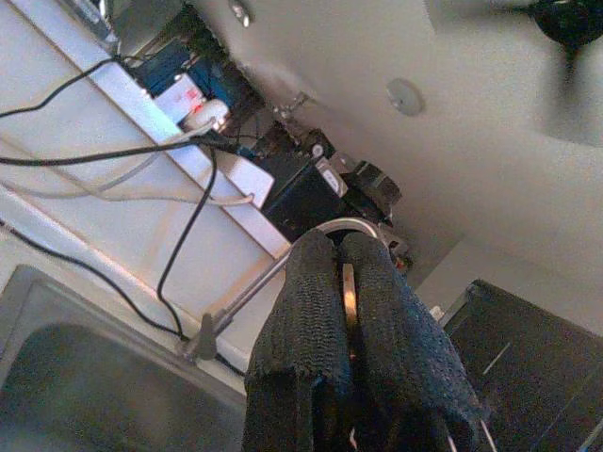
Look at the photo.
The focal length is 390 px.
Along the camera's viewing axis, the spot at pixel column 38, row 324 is 379mm out.
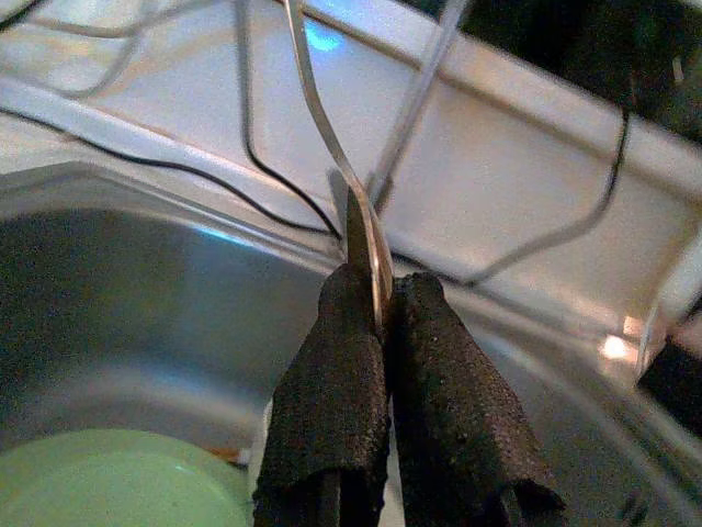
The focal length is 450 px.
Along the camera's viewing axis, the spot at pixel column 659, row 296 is 469mm out.
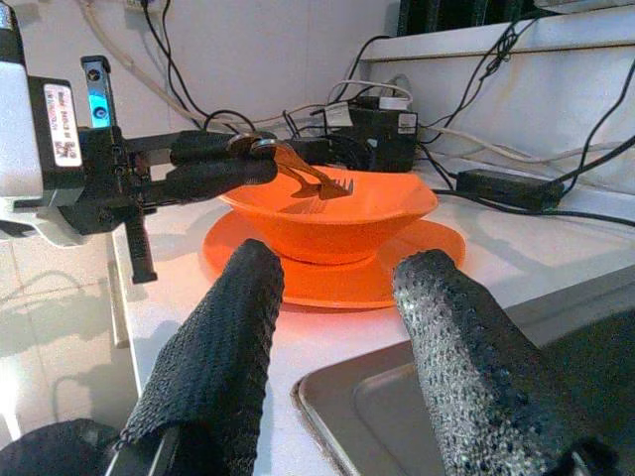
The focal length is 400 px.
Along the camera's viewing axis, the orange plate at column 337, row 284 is 291mm out.
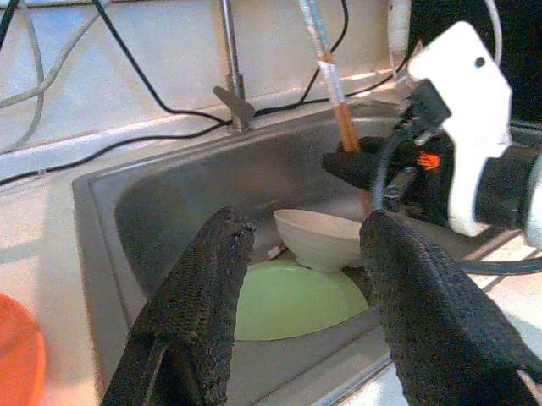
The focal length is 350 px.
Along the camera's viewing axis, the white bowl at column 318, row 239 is 465mm out.
